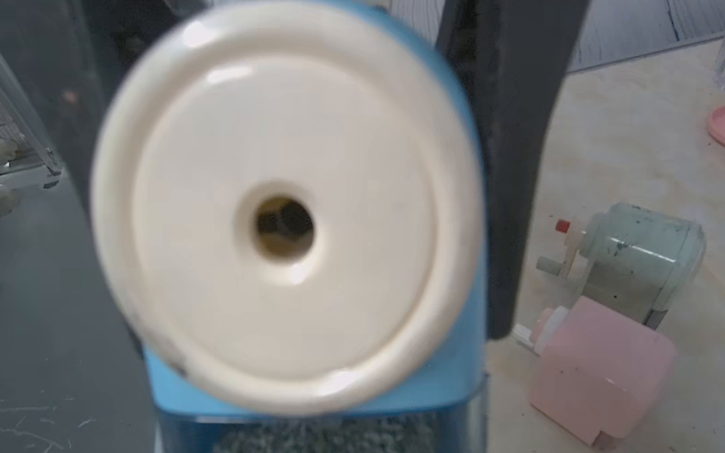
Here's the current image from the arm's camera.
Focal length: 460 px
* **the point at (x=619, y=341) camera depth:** 28.6 cm
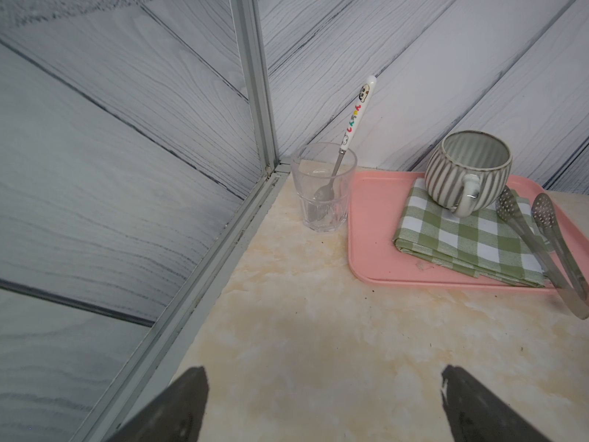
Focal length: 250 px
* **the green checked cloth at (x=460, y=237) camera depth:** 29.7 cm
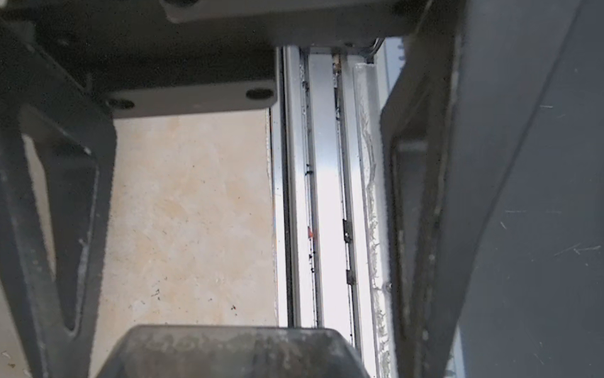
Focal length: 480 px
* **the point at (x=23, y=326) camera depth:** 9.0 cm
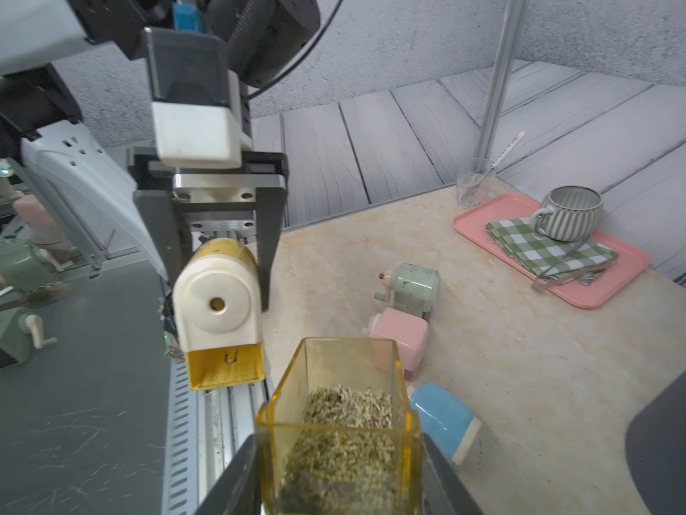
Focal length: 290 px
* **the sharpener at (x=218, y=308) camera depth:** 17.0 cm
